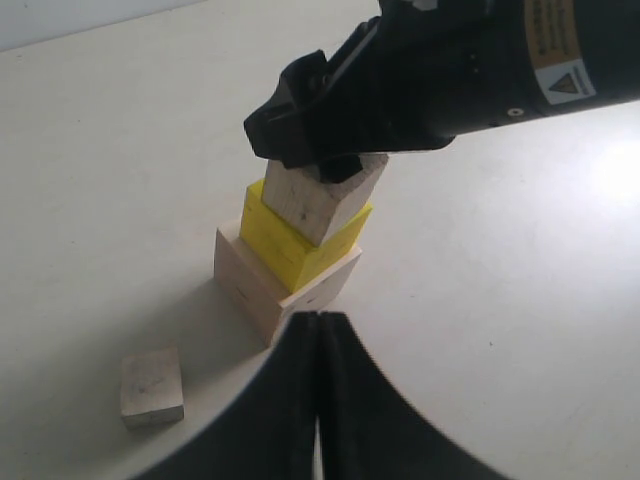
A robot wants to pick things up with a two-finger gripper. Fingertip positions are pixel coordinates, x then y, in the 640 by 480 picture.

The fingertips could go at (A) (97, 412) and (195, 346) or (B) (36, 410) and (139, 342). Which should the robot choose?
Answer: A

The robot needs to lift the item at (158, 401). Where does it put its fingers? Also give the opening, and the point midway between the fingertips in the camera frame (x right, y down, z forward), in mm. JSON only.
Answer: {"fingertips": [[109, 400], [197, 385]], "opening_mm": 60, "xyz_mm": [-118, 126, 358]}

